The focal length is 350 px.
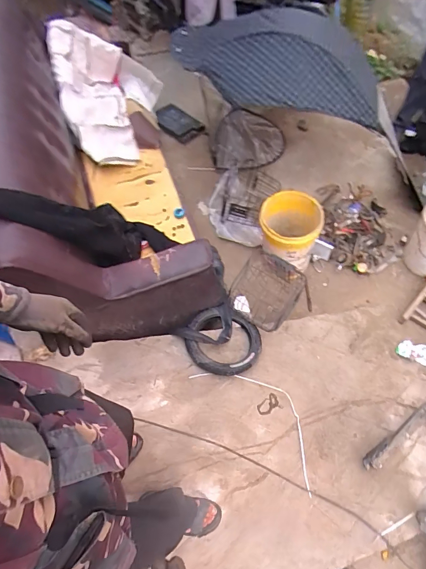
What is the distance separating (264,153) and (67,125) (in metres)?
1.084

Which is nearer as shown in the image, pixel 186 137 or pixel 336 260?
pixel 336 260

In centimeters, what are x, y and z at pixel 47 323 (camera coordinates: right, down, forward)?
(-26.1, 7.4, 59.6)

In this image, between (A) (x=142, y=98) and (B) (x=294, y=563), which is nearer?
(B) (x=294, y=563)

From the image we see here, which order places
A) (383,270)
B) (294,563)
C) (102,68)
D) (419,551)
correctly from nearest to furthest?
(294,563), (419,551), (383,270), (102,68)

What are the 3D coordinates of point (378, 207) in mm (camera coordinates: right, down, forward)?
(1011, -434, 2110)

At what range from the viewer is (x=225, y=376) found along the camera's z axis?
1.450m

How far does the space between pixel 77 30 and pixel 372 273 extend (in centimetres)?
193.0

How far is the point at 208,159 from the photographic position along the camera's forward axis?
90.97 inches

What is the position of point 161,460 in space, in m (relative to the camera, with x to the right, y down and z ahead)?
(-0.189, 0.671, 1.232)

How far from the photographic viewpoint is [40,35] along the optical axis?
2149 millimetres

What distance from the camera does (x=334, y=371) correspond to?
5.054 feet

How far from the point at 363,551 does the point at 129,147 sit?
2124 millimetres

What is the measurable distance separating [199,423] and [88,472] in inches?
37.92

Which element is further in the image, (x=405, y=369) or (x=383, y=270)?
(x=383, y=270)

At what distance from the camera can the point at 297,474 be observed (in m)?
1.225

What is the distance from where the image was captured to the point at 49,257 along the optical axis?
1.275 m

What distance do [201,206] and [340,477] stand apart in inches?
66.57

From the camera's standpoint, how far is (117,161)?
201.3cm

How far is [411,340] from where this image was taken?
1.623m

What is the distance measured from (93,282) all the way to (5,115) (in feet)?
2.300

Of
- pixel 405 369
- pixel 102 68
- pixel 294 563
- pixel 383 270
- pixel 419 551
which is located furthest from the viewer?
pixel 102 68

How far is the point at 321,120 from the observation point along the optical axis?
7.628 ft
